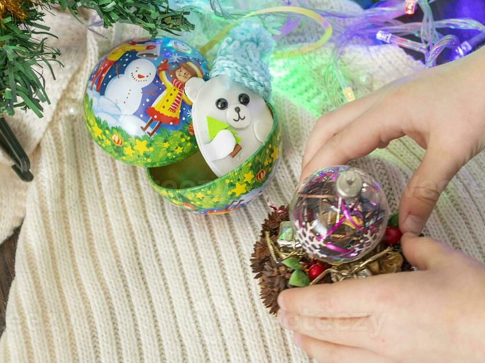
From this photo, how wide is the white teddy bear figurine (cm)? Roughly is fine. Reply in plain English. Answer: Approximately 4 cm.
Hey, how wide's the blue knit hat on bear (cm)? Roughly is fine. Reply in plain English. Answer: 4 cm, roughly.
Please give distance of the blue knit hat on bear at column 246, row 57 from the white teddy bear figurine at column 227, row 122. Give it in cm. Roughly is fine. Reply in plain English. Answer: It's about 5 cm.
